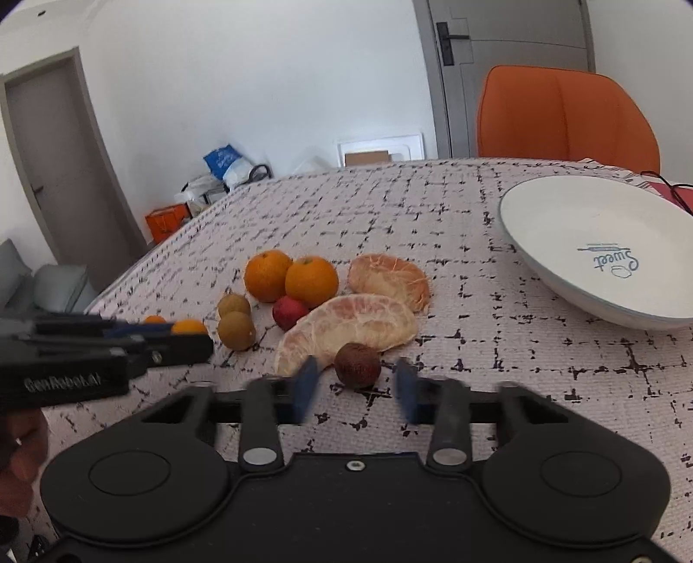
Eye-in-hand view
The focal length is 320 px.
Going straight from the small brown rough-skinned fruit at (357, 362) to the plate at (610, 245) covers 23.3 centimetres.
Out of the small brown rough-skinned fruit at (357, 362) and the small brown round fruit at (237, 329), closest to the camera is the small brown rough-skinned fruit.
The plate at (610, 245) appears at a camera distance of 21.2 centimetres.
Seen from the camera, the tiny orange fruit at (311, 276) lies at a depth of 21.9 centimetres.
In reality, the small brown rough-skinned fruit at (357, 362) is 2.5 centimetres wide.
